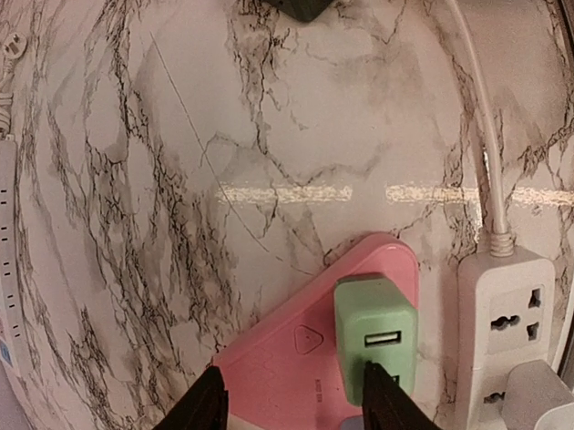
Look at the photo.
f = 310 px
Distance (the point at (331, 406), the point at (480, 167)) (cm): 15
camera-to-point at (191, 362) distance (cm): 21
camera depth of the point at (90, 195) (cm): 22
greater camera distance (the point at (197, 77), the point at (345, 329)): point at (197, 77)
depth reading for the point at (331, 406) (cm): 14
depth of the point at (369, 139) (cm): 16
the point at (480, 167) observed depth (cm): 15
